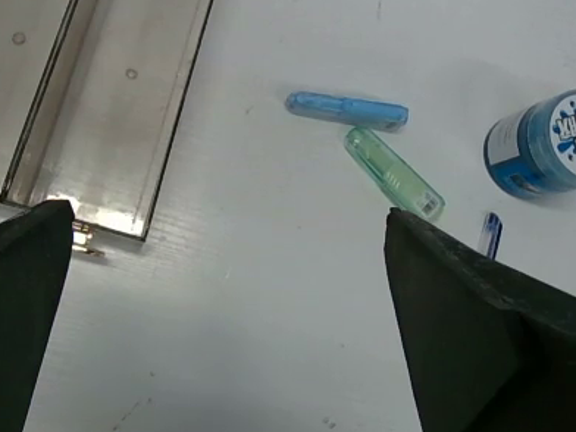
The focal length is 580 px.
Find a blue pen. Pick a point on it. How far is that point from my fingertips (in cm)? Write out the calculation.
Where the fingertips would meet: pixel (224, 218), depth ≈ 14.9 cm
Blue pen: pixel (347, 110), depth ≈ 39.5 cm
Ahead = object depth - fingertip depth = 39.5 - 14.9 = 24.6 cm
Right of the fingertips ≈ 7.4 cm
Down from the fingertips ≈ -4.6 cm
Total distance = √(ahead² + right² + down²) = √(24.6² + 7.4² + (-4.6)²) = 26.1 cm
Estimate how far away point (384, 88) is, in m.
0.426
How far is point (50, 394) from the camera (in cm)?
34.3
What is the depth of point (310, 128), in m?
0.408
